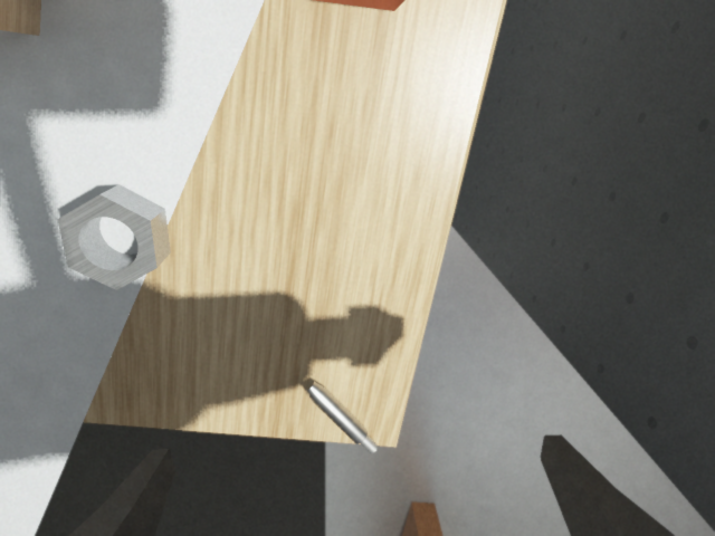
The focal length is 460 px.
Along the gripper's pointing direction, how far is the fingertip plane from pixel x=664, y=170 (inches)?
7.6 in
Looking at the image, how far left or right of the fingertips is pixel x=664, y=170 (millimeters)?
Right 202 mm
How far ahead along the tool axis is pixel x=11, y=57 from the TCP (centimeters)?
7.6 cm
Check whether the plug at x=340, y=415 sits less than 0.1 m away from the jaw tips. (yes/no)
Yes
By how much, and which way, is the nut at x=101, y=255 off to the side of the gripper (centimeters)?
Left 9.8 cm
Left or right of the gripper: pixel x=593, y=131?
Right
